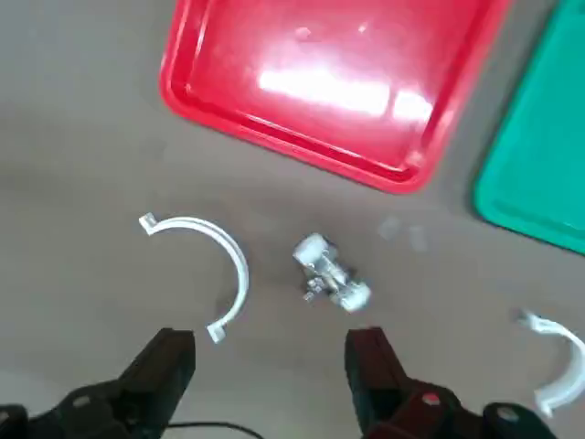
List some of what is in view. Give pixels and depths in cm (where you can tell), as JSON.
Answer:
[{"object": "red tray", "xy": [328, 82], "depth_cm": 41.5}, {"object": "green tray", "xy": [539, 191], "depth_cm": 42.7}, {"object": "larger drain pipe clamp", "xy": [239, 260], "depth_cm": 45.8}, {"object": "smaller clamp", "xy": [575, 380]}]

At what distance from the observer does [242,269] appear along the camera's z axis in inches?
18.11

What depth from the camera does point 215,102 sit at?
0.429 meters

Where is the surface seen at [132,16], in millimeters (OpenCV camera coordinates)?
(-192, -244, 413)

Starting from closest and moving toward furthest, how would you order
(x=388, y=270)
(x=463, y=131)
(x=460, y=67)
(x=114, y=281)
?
1. (x=460, y=67)
2. (x=463, y=131)
3. (x=388, y=270)
4. (x=114, y=281)

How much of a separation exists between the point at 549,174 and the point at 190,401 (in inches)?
23.01

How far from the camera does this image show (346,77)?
1.352 ft

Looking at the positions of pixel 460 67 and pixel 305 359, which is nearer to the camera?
pixel 460 67

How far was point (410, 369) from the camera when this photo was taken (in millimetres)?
498

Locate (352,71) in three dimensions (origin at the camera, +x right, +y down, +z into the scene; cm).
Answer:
(6.6, -17.6, 41.0)

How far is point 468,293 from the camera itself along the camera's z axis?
0.465 metres

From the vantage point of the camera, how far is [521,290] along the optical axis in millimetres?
458

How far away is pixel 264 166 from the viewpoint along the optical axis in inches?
17.51

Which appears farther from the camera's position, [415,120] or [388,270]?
[388,270]

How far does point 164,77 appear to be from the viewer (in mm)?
399

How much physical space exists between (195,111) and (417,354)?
17.03 inches

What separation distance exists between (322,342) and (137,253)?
11.21 inches

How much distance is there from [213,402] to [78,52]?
513 mm
